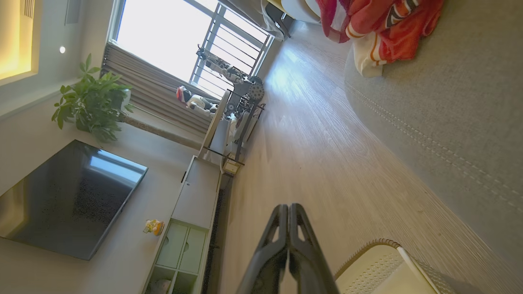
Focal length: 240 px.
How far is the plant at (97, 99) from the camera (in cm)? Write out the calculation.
Physical size ≈ 75.1 cm
Endpoints: (61, 86), (121, 108)
Apparent size = √((121 - 61)² + (108 - 86)²) = 64 px
Distance = focal length · physical size / apparent size = 240 · 75.1 / 64 = 281.6 cm
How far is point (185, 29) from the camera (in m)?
3.379
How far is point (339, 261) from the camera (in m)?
0.724
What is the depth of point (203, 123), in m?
3.522
